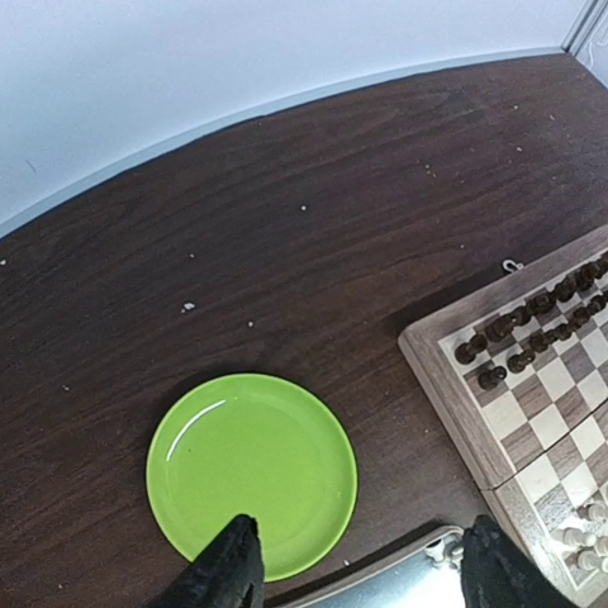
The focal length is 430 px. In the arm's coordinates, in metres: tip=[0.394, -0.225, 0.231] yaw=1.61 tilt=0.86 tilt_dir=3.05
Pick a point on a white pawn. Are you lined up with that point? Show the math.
White pawn: pixel (590, 563)
Where the gripper would land if it went straight down: (319, 510)
Offset right in the picture ≈ 0.220 m
Offset up in the picture ≈ -0.060 m
Picture right, in the arm's axes = (cos(yaw), sin(yaw)) = (cos(1.61), sin(1.61)) = (-0.039, 0.999)
Picture up, in the arm's axes = (-sin(yaw), cos(yaw)) = (-0.999, -0.039)
Move = offset right × picture right + offset up × picture up = 0.220 × (-0.039, 0.999) + (-0.060) × (-0.999, -0.039) = (0.051, 0.222) m
New position = tip + move = (0.394, -0.225) + (0.051, 0.222) = (0.445, -0.003) m
Length of the move = √(0.051² + 0.222²) = 0.228 m
Lined up (within 0.02 m)? 0.228 ≥ 0.02, so no
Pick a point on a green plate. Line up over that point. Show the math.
Green plate: pixel (247, 443)
Where the gripper would land if it went straight down: (319, 510)
Offset right in the picture ≈ -0.053 m
Offset up in the picture ≈ 0.046 m
Picture right, in the arm's axes = (cos(yaw), sin(yaw)) = (cos(1.61), sin(1.61)) = (-0.039, 0.999)
Picture up, in the arm's axes = (-sin(yaw), cos(yaw)) = (-0.999, -0.039)
Move = offset right × picture right + offset up × picture up = -0.053 × (-0.039, 0.999) + 0.046 × (-0.999, -0.039) = (-0.044, -0.055) m
New position = tip + move = (0.394, -0.225) + (-0.044, -0.055) = (0.350, -0.280) m
Length of the move = √((-0.044)² + (-0.055)²) = 0.070 m
Lined up before the move (within 0.02 m)? 0.070 ≥ 0.02, so no
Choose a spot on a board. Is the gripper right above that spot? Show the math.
Board: pixel (542, 440)
Where the gripper would land if it went straight down: (319, 510)
Offset right in the picture ≈ 0.175 m
Offset up in the picture ≈ 0.048 m
Picture right, in the arm's axes = (cos(yaw), sin(yaw)) = (cos(1.61), sin(1.61)) = (-0.039, 0.999)
Picture up, in the arm's axes = (-sin(yaw), cos(yaw)) = (-0.999, -0.039)
Move = offset right × picture right + offset up × picture up = 0.175 × (-0.039, 0.999) + 0.048 × (-0.999, -0.039) = (-0.055, 0.173) m
New position = tip + move = (0.394, -0.225) + (-0.055, 0.173) = (0.339, -0.052) m
Length of the move = √((-0.055)² + 0.173²) = 0.182 m
Lined up (within 0.02 m)? 0.182 ≥ 0.02, so no
